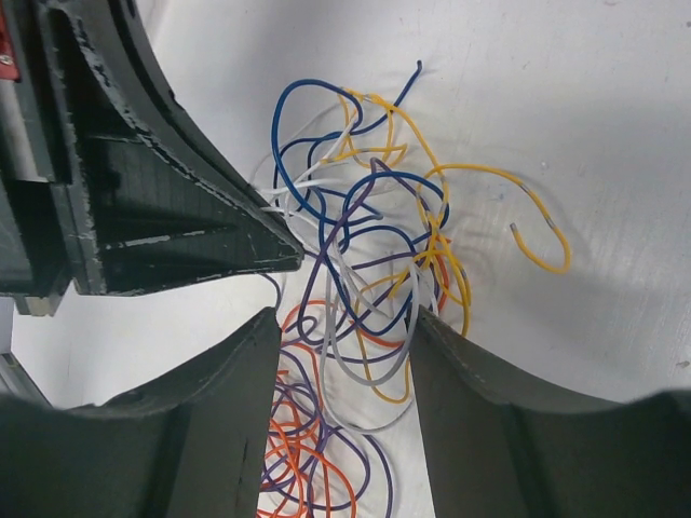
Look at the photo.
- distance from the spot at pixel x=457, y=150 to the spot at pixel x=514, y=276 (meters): 0.055
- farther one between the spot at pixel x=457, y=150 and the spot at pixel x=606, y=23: spot at pixel x=457, y=150
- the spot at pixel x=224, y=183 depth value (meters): 0.151
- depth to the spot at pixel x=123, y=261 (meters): 0.153
